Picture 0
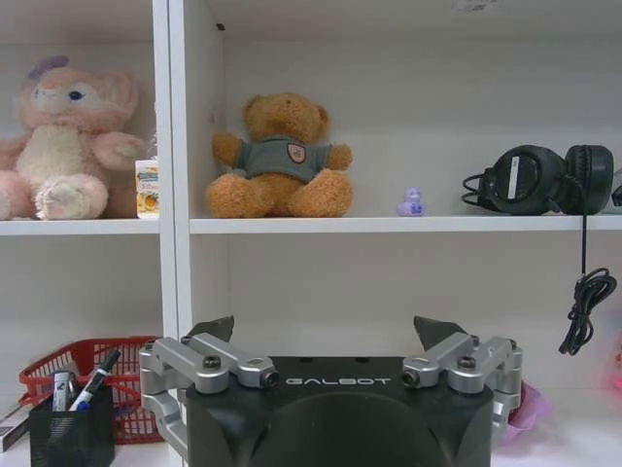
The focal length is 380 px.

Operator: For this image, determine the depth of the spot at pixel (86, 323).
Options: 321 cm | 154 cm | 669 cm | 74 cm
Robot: 74 cm
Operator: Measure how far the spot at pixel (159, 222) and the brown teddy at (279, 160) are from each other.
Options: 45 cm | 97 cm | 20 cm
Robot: 20 cm
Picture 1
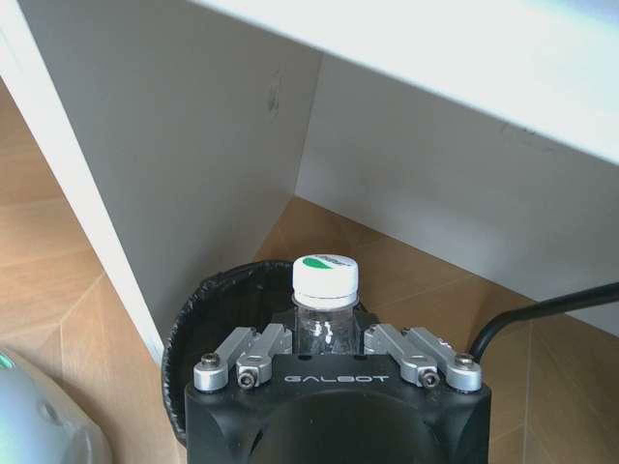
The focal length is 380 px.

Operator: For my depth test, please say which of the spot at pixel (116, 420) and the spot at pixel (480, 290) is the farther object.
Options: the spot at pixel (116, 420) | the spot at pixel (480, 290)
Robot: the spot at pixel (480, 290)
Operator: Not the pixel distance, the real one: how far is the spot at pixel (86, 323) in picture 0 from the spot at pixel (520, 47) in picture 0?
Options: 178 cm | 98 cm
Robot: 98 cm
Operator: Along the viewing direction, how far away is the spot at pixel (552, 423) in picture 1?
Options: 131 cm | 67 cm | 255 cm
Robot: 67 cm
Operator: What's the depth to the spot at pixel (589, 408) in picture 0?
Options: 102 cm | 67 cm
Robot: 67 cm
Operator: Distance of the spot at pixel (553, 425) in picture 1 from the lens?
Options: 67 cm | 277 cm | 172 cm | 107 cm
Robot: 67 cm
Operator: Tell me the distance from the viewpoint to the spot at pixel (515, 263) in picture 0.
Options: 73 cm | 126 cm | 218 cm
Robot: 73 cm
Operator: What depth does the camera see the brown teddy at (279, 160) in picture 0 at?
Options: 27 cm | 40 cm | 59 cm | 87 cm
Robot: 59 cm
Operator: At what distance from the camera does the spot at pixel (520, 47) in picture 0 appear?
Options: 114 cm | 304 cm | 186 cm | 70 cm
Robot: 70 cm
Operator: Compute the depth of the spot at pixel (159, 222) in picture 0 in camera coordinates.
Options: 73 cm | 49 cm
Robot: 49 cm
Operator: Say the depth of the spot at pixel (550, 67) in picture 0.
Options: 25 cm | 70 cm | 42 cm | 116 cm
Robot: 70 cm
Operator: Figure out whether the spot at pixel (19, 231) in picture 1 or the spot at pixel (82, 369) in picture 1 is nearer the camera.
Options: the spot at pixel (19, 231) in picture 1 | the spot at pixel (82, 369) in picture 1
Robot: the spot at pixel (82, 369) in picture 1
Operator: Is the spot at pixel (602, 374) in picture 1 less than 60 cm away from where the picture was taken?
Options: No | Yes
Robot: No
